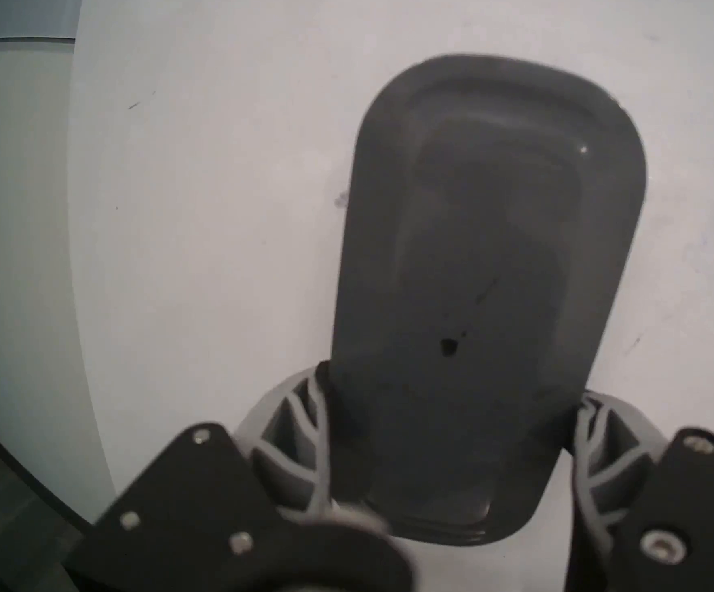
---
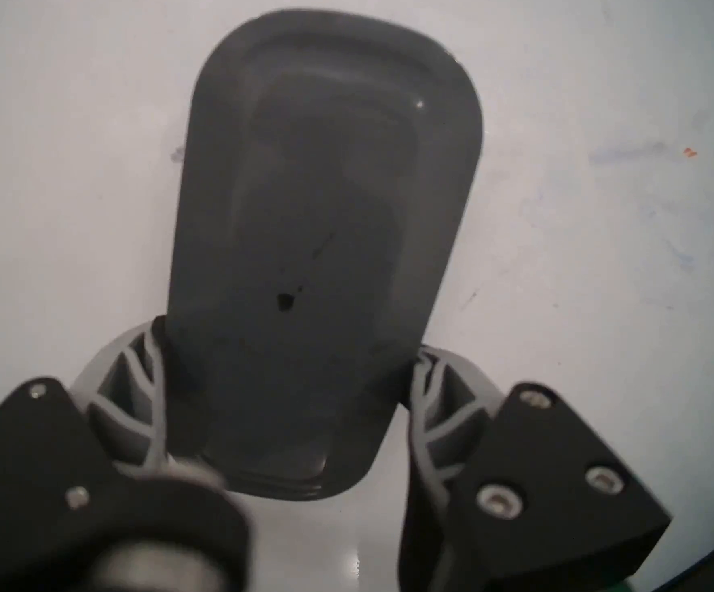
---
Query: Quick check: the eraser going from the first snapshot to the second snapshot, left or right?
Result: left
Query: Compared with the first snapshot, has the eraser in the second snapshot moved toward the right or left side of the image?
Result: left
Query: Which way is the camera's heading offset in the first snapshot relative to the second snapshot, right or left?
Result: left
